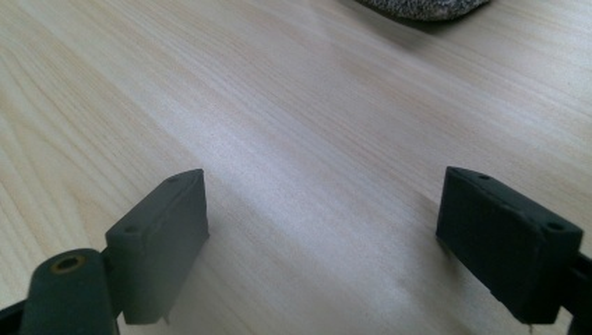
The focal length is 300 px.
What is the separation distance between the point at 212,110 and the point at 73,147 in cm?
5.7

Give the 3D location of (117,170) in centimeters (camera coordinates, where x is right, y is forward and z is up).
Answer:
(-6.8, 11.5, -0.1)

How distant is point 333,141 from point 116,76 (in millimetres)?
104

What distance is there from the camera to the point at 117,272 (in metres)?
0.060

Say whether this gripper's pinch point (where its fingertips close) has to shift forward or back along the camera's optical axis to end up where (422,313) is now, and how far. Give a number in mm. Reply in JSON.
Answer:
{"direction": "back", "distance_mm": 21}

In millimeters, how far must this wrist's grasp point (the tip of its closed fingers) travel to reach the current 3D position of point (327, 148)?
16

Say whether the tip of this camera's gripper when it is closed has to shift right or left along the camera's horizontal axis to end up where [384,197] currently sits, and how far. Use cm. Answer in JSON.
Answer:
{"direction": "right", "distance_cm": 2.3}

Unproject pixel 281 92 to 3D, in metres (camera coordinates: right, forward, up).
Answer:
(-0.006, 0.132, 0.032)

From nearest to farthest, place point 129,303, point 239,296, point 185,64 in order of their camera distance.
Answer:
point 129,303 < point 239,296 < point 185,64

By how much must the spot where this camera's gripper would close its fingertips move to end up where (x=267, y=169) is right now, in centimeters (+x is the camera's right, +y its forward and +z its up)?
(-1.9, 0.3, 0.6)

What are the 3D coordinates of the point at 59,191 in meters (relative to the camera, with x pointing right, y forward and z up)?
(-0.088, 0.112, -0.009)

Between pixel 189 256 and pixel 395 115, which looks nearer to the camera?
pixel 189 256

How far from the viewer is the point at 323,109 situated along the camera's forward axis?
12.8cm

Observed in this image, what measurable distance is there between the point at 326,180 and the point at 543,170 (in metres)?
0.082

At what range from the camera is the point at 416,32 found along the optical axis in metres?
0.149

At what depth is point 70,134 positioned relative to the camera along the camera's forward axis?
124mm

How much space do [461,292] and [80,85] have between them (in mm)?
173

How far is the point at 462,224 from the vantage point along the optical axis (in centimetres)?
7.8

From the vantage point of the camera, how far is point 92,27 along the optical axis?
0.509 ft

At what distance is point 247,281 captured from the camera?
9.7 centimetres

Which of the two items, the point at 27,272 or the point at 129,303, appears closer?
the point at 129,303

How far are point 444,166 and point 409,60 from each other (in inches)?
2.19

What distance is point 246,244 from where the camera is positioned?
0.102 metres

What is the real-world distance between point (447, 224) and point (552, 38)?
0.417 ft

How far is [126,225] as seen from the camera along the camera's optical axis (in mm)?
62

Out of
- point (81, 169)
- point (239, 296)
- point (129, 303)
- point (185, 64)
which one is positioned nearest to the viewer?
point (129, 303)

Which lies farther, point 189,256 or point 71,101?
point 71,101
